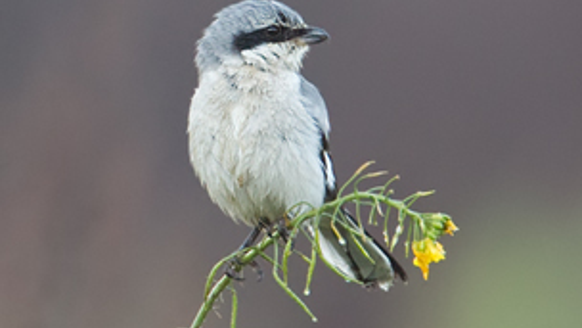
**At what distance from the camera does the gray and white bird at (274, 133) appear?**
26 in

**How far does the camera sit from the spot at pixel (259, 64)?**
26 in

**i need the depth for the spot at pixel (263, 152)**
25 in

